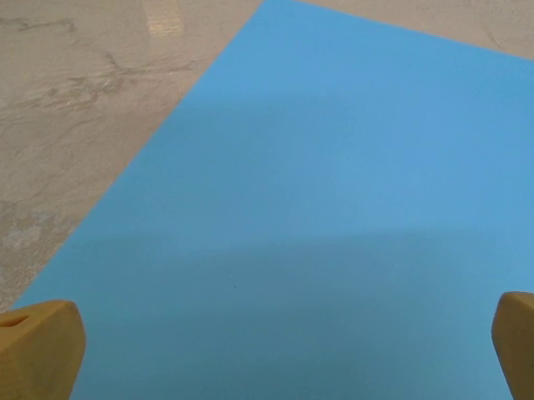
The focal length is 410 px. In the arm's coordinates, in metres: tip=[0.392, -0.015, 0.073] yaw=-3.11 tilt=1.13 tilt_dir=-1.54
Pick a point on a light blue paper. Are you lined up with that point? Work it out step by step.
Light blue paper: at (304, 253)
Where the gripper would land, going straight down: (284, 371)
Offset right in the picture ≈ 0.008 m
Offset up in the picture ≈ 0.044 m
Picture right, in the arm's axes = (cos(yaw), sin(yaw)) = (cos(-3.11), sin(-3.11)) = (-1.000, -0.032)
Picture up, in the arm's axes = (-sin(yaw), cos(yaw)) = (0.032, -1.000)
Move = offset right * picture right + offset up * picture up = 0.008 * (-1.000, -0.032) + 0.044 * (0.032, -1.000) = (-0.007, -0.044) m
Goal = tip + move = (0.392, -0.015) + (-0.007, -0.044) = (0.385, -0.059) m
Distance to move = sqrt((-0.007)^2 + (-0.044)^2) = 0.045 m
Lined up (within 0.02 m)? 0.045 >= 0.02, so no
